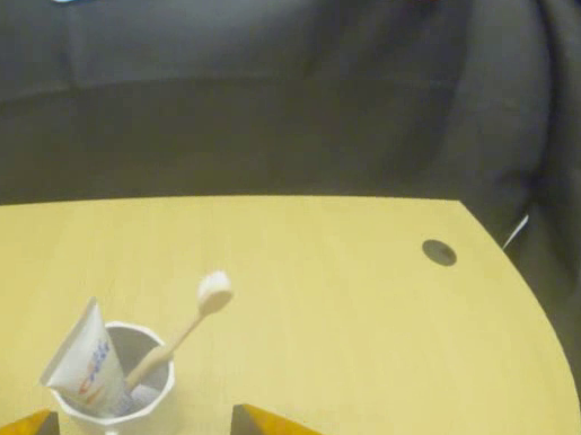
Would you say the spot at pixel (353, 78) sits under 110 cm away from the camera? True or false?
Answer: True
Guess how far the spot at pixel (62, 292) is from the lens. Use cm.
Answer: It's 32.4 cm away.
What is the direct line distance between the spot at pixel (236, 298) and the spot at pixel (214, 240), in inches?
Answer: Just about 4.3 in.
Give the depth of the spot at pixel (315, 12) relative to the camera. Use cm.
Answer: The spot at pixel (315, 12) sits about 47.0 cm away.
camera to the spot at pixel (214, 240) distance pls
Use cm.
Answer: 44.5 cm from the camera.
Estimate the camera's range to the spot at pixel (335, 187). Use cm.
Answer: Close to 64.9 cm.
